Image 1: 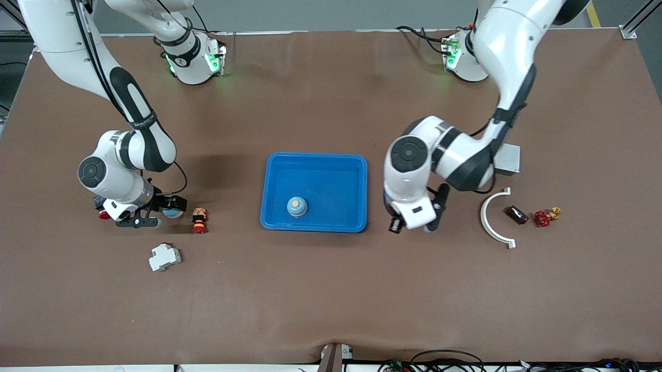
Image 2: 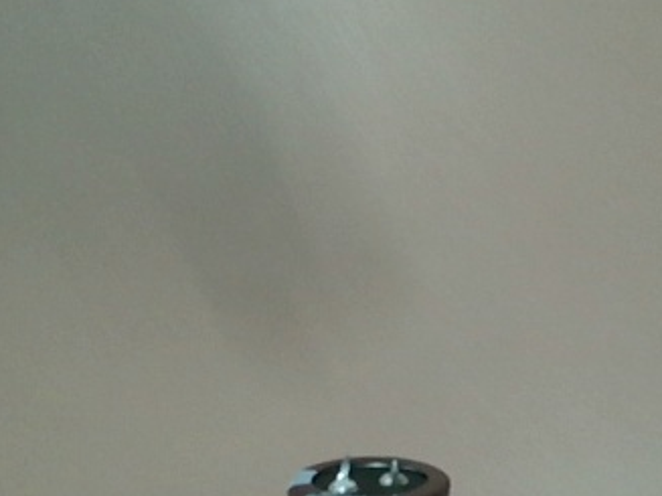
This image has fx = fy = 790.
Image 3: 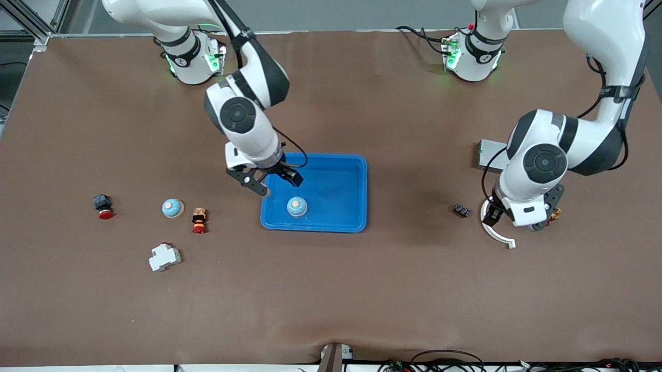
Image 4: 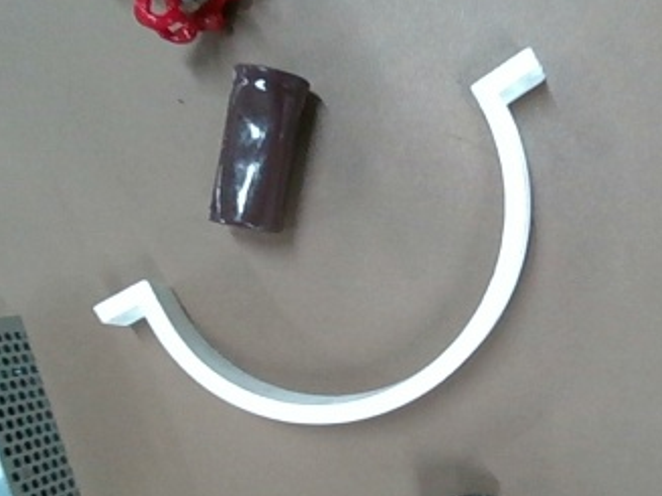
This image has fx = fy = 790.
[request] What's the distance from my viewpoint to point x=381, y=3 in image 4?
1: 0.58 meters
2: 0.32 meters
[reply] 2
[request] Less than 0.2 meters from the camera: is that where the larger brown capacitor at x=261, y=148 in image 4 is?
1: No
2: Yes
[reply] 1
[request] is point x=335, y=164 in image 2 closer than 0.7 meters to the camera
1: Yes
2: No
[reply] 1
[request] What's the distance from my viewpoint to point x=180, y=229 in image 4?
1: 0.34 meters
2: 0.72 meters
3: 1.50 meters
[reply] 1
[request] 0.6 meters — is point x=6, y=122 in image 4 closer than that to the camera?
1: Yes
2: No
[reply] 1
